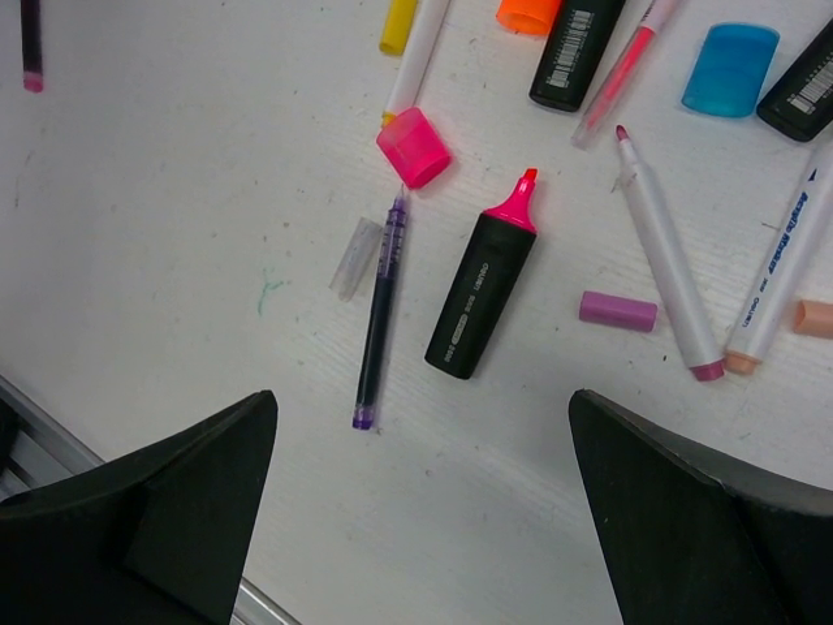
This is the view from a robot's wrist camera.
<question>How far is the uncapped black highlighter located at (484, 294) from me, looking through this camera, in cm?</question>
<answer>Somewhere near 23 cm.</answer>
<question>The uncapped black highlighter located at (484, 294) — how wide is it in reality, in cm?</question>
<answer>About 3 cm across.</answer>
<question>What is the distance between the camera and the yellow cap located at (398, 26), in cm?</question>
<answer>It's roughly 25 cm from the lens.</answer>
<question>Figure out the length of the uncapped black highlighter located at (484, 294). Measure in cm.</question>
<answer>I'd say 10 cm.</answer>
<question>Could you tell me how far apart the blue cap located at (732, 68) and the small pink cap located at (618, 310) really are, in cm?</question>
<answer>roughly 10 cm</answer>
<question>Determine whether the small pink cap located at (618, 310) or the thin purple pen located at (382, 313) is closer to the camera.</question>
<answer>The small pink cap.</answer>
